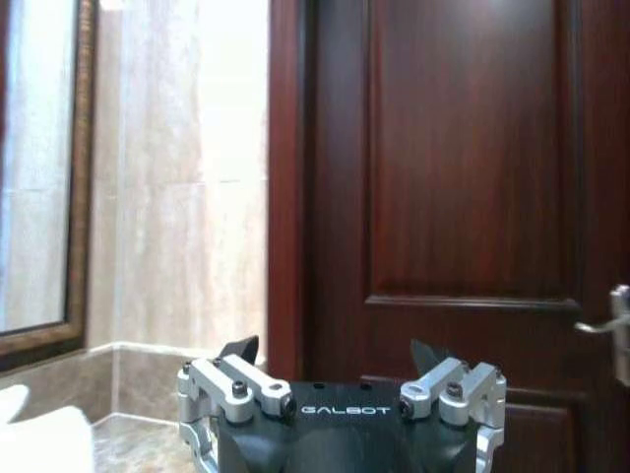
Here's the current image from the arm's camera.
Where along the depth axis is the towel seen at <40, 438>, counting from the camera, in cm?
It's roughly 41.3 cm from the lens.
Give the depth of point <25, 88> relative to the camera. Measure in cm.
Roughly 81.6 cm from the viewpoint.
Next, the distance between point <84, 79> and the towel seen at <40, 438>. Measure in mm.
521 mm or so.
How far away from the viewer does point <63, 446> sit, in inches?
It's 16.4 in away.
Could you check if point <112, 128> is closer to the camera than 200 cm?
yes
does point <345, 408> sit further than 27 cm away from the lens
no
